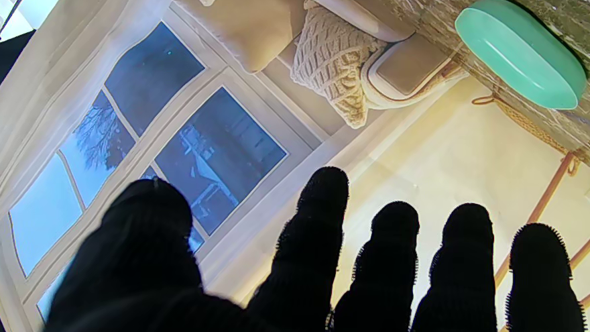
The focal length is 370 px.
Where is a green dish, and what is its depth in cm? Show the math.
Location: (509, 40)
Edges: (470, 6), (578, 102)
Apparent size = √((578 − 470)² + (102 − 6)²) = 144 px
Real size ≈ 12.1 cm
Distance = focal length × real size / apparent size = 370 × 12.1 / 144 = 31.1 cm
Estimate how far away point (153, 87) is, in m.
0.813
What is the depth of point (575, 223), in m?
0.507
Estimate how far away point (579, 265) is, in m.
0.493
